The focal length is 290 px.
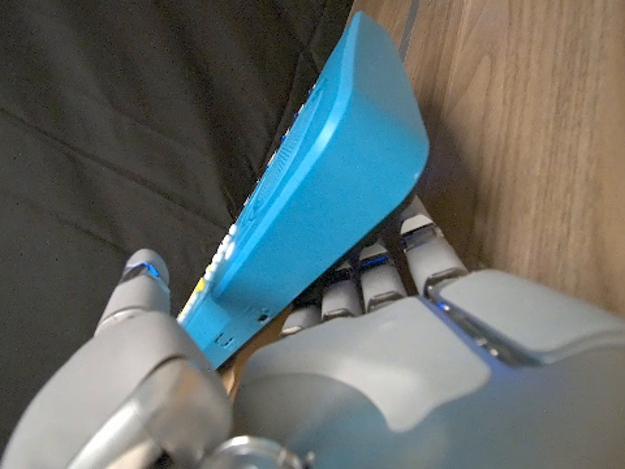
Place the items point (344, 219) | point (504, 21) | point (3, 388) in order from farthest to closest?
point (3, 388) > point (504, 21) > point (344, 219)

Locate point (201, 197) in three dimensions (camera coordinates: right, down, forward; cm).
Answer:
(-20.7, -6.3, 51.2)

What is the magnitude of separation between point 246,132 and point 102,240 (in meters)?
0.318

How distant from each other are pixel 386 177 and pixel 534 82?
0.133 metres

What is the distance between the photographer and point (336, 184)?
86 millimetres

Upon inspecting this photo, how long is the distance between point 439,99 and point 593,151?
12.2cm

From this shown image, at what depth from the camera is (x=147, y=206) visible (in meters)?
0.473

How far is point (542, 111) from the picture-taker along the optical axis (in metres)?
0.155

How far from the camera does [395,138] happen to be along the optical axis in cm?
8.4

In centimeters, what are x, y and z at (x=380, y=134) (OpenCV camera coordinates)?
(1.8, -2.5, 8.2)

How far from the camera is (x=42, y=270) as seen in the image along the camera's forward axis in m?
0.399

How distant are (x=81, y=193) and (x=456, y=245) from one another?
53.6cm

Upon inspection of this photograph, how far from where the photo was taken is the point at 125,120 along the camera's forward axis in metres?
0.475

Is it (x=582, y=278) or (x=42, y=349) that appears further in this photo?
(x=42, y=349)

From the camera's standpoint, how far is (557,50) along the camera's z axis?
0.162 m

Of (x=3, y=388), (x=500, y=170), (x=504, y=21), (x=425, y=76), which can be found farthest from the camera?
(x=3, y=388)

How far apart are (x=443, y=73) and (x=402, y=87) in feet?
0.530

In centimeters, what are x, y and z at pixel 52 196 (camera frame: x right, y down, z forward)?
(-42.0, -5.8, 41.7)

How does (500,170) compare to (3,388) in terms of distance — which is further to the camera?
(3,388)

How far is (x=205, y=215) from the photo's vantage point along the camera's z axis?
511 mm

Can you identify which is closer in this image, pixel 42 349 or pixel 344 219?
pixel 344 219

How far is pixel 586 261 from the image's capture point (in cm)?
11.4

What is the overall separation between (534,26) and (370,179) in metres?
0.168
